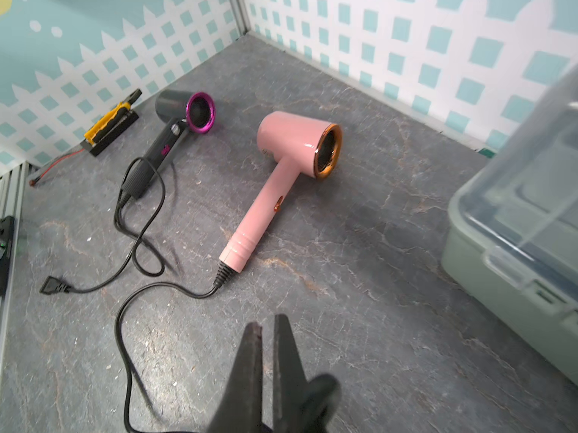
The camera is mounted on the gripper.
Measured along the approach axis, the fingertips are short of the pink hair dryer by 27.7 centimetres.
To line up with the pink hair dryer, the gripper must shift right.
